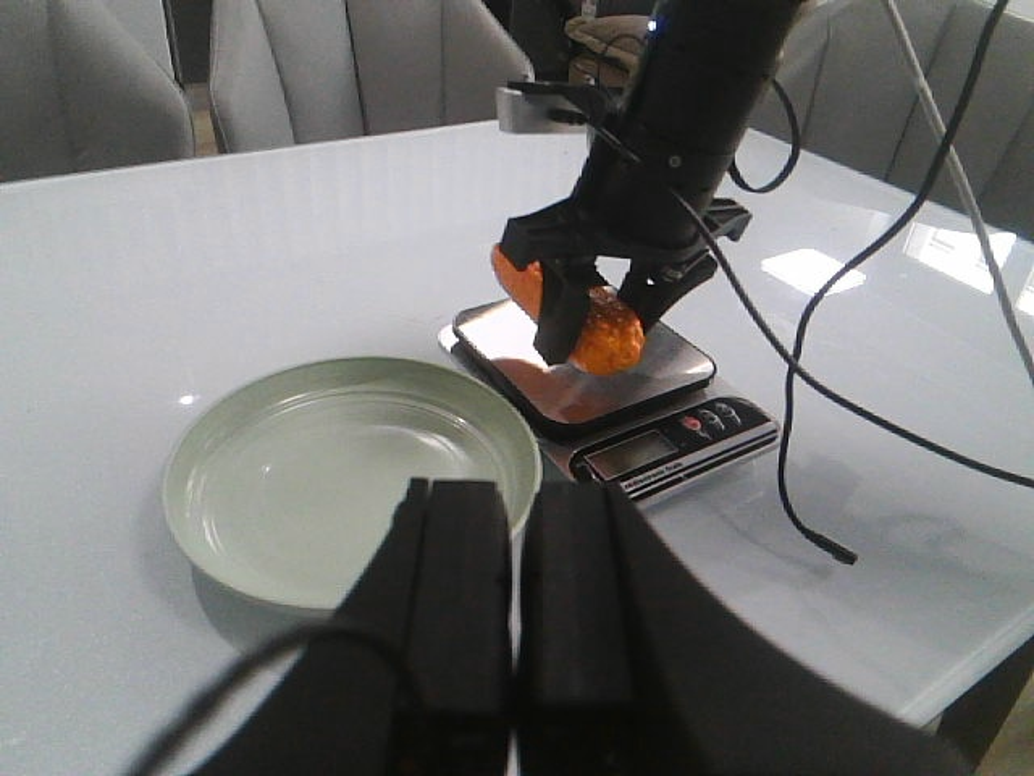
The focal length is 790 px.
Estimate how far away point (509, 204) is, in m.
0.816
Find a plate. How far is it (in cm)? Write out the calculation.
Position in the image: (285, 484)
Opposite edges: (179, 543), (507, 405)
Size in the image = √((507 - 179)² + (543 - 405)²) = 356 px
Real size ≈ 19.2 cm
Depth = focal length · real size / size in the image = 790 · 19.2 / 356 = 42.6 cm
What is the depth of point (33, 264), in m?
0.653
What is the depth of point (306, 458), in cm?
46.2
